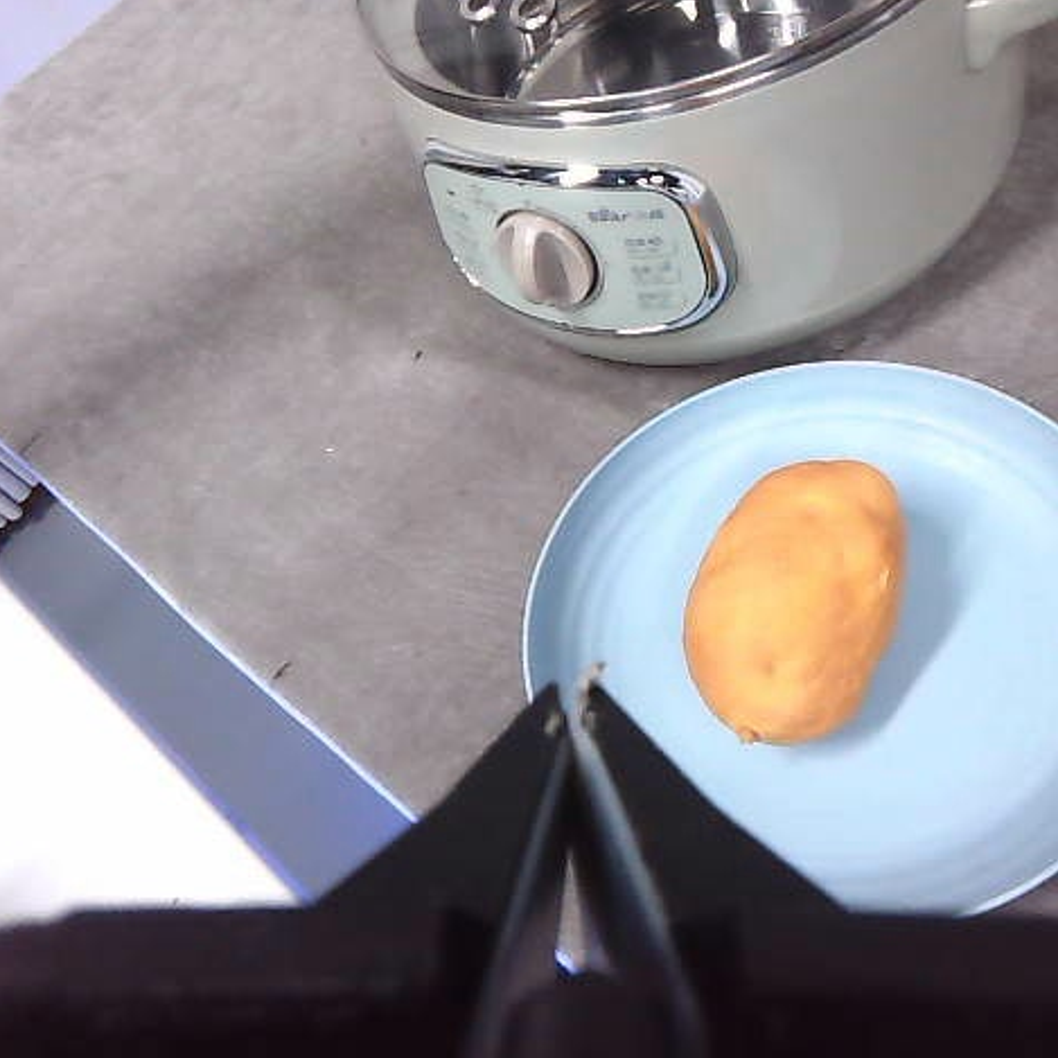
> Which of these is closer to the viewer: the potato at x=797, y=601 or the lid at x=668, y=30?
the potato
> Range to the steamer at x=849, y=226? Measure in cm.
35 cm
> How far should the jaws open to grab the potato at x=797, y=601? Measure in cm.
6 cm
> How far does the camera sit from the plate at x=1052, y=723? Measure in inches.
12 in
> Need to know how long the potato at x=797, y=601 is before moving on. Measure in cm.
9 cm
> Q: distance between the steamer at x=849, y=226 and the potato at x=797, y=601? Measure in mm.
140 mm
